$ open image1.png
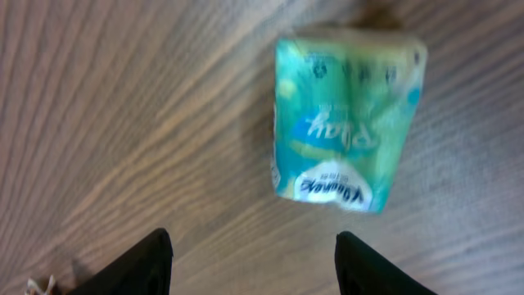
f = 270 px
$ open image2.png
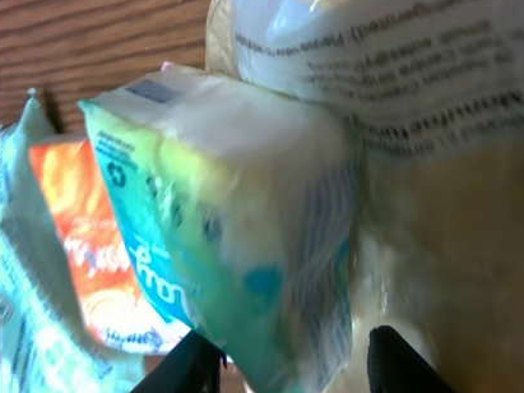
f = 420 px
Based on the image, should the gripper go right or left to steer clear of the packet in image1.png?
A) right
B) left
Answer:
B
